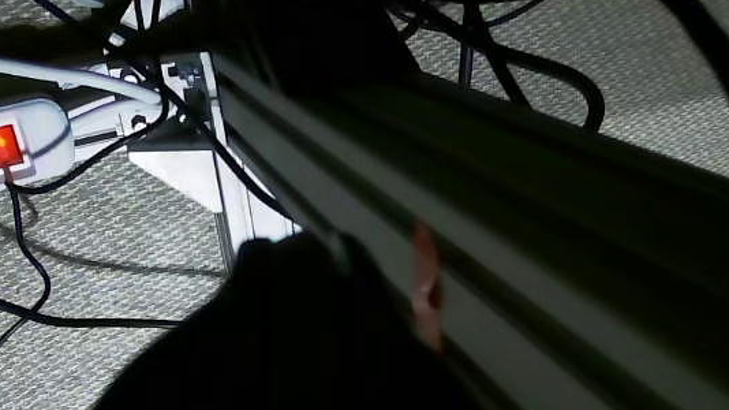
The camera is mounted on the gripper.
3D dist pixel (142, 200) to pixel (100, 317) ... 3.8 in
pixel (142, 200) depth from viewpoint ... 20.1 in
pixel (7, 160) or pixel (100, 317) in front ... Pixel (7, 160)
pixel (33, 332) z distance from camera ... 20.3 in
measured depth of pixel (29, 379) ... 20.6 in
